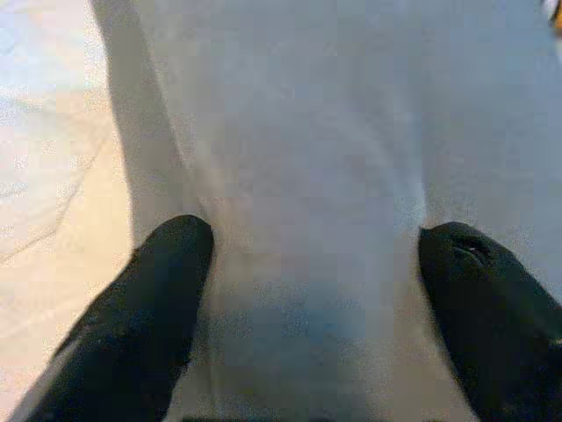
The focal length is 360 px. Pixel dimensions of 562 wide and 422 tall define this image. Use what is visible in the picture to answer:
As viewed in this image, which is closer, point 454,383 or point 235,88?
point 454,383

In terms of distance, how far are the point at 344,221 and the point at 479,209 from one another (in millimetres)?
40

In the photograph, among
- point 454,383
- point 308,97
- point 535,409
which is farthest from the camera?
point 308,97

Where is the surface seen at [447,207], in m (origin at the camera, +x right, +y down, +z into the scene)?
(0.046, -0.002, 0.101)

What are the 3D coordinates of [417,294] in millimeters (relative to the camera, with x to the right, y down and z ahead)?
(35, 21, 93)

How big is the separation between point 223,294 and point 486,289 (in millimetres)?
58

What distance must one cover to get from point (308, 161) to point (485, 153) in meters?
0.051

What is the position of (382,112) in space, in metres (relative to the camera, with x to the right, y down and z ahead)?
(0.027, -0.028, 0.100)

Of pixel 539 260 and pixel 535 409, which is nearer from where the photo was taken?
pixel 535 409

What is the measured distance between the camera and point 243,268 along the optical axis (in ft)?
0.295

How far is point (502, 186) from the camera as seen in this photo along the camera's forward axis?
102mm

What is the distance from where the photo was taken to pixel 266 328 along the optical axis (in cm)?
8.6

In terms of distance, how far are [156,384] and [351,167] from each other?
0.070 meters

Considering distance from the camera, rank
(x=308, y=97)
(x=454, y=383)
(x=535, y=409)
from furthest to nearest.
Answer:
(x=308, y=97), (x=454, y=383), (x=535, y=409)

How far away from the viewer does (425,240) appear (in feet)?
0.299

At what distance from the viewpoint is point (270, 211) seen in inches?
3.48

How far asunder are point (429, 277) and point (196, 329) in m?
0.058

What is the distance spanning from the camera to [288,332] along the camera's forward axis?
0.279 feet

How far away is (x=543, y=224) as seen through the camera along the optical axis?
0.100 m

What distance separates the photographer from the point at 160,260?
0.075 metres

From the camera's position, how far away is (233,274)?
9.0 cm
